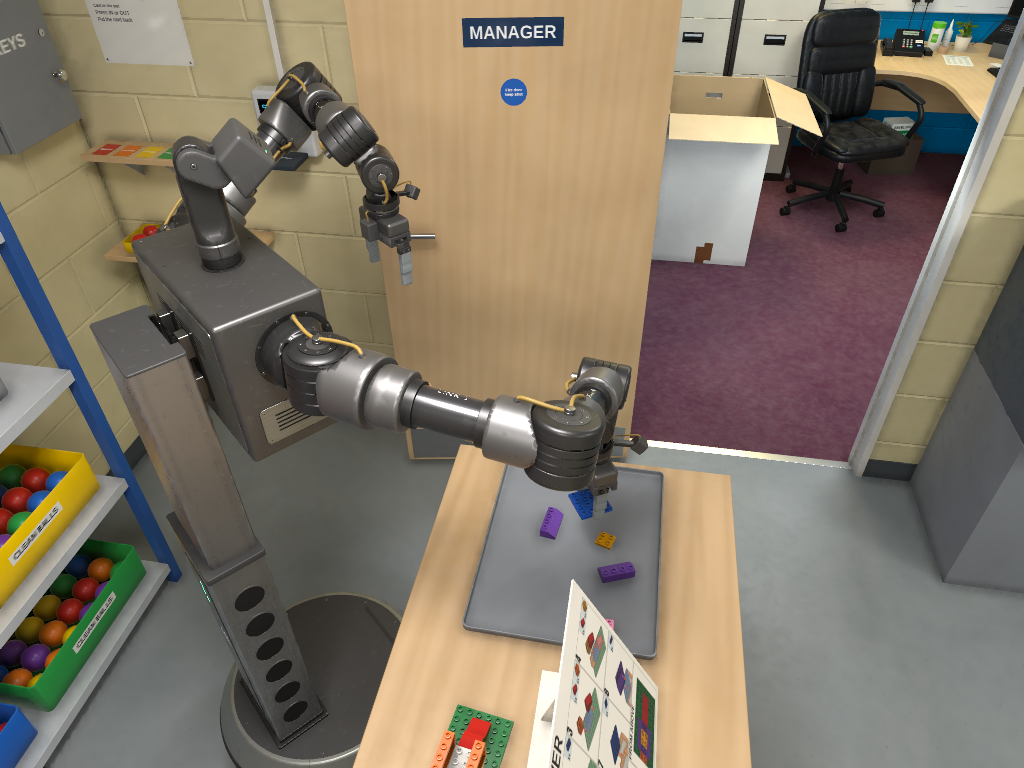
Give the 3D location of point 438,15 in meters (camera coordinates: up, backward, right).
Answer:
(0.934, -1.852, -0.186)

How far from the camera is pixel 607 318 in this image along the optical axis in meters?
2.43

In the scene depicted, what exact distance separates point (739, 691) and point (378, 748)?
0.59 meters

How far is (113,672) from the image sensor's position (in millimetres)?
2188

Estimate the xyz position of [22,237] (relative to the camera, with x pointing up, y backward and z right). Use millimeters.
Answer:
(446, -2226, -1491)

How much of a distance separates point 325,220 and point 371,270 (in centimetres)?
22.8

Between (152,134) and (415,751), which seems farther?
(152,134)

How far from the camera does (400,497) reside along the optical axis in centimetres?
271.4

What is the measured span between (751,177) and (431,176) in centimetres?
215.5

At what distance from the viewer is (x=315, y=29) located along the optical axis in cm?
208.8

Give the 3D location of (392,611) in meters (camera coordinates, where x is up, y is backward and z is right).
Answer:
(-0.637, -2.046, -0.335)

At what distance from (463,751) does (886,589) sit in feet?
6.01

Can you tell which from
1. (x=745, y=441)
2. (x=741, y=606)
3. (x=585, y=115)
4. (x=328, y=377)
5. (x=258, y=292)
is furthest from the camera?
(x=745, y=441)

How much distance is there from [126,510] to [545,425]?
230.4 cm

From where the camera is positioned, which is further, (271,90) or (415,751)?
(271,90)

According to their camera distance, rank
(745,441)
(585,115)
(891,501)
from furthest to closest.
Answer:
(745,441), (891,501), (585,115)

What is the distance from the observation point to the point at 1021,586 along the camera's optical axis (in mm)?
2339

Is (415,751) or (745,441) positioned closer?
(415,751)

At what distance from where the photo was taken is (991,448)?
2.17m

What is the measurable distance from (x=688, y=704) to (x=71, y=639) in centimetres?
174.3

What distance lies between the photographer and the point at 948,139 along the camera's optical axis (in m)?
5.08

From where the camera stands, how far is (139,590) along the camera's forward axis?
229.4cm

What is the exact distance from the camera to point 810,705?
2.08 metres
